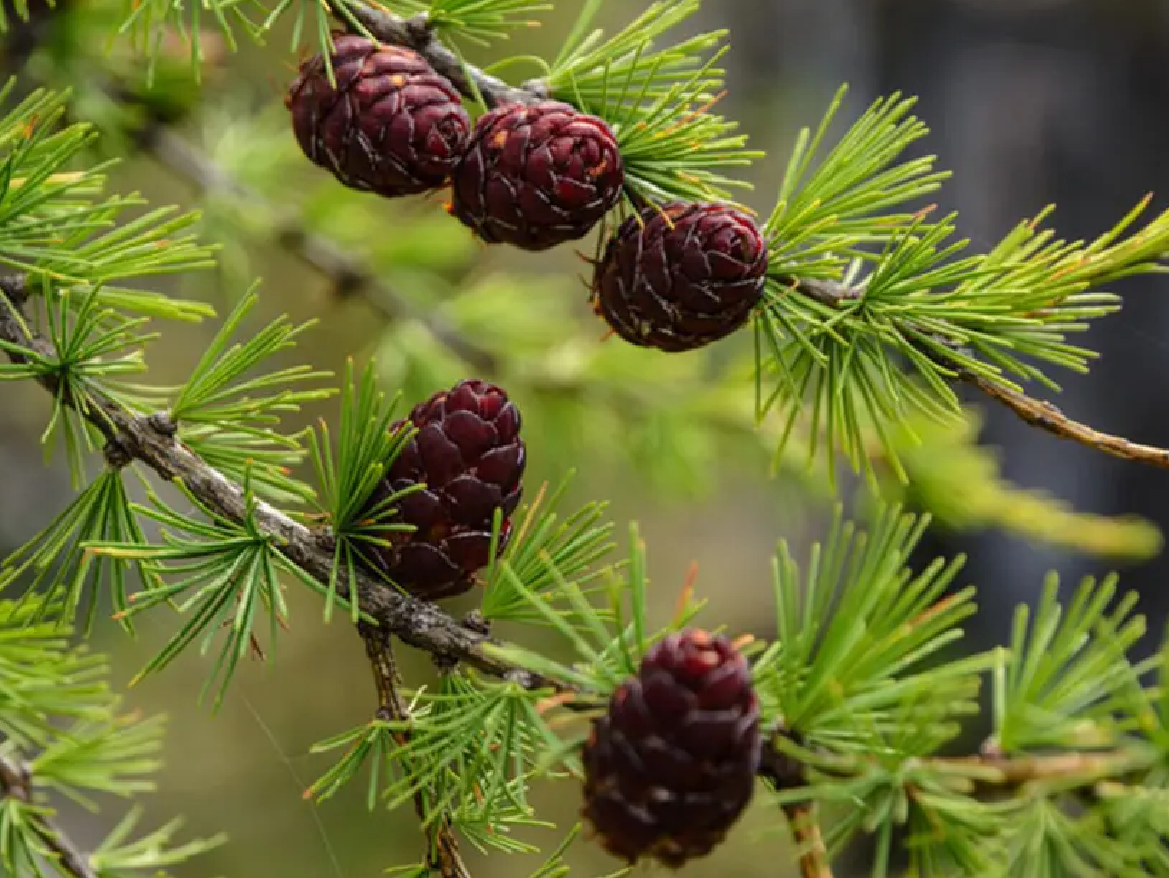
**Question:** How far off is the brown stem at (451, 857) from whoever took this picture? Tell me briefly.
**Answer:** Close to 230 millimeters.

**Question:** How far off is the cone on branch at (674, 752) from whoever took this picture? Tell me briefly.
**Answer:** Close to 186 millimeters.

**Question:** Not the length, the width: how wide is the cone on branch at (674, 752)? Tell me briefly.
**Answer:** 20 millimeters wide.

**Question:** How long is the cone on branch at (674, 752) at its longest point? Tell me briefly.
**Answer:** Somewhere around 28 millimeters.

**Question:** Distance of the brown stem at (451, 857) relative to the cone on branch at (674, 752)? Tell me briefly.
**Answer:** My estimate is 56 millimeters.

